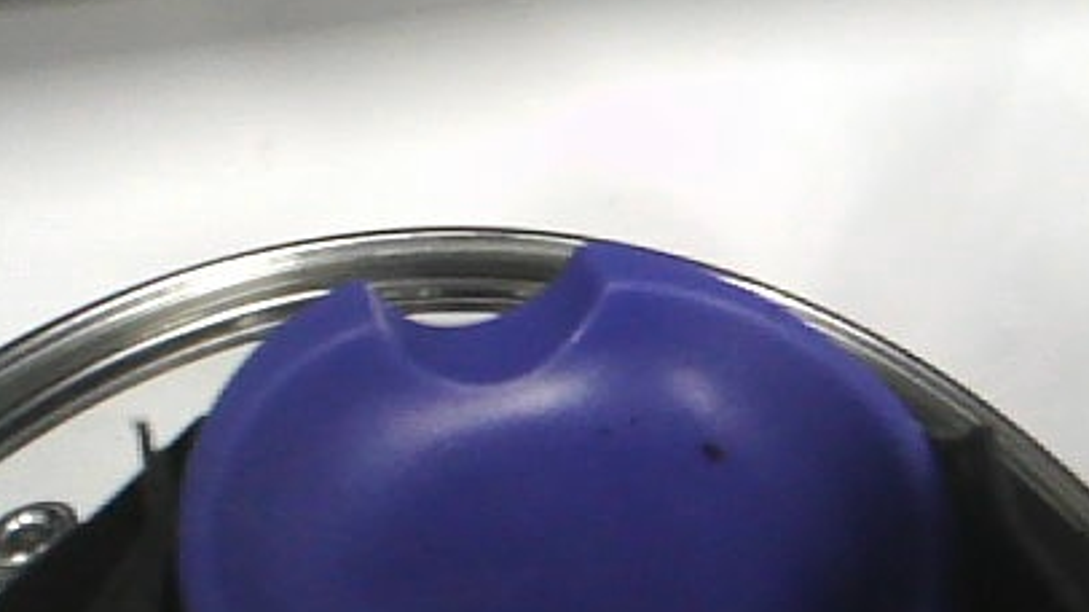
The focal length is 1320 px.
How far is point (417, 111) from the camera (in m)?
0.37
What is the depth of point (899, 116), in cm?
43.8
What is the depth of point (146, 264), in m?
0.35
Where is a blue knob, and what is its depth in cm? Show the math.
Pixel: (583, 562)
Opposite edges: (181, 540), (945, 540)
Size in pixels = 945 - 181 = 764 px
Actual size ≈ 5.5 cm
Depth = focal length · actual size / size in pixels = 1320 · 5.5 / 764 = 9.5 cm
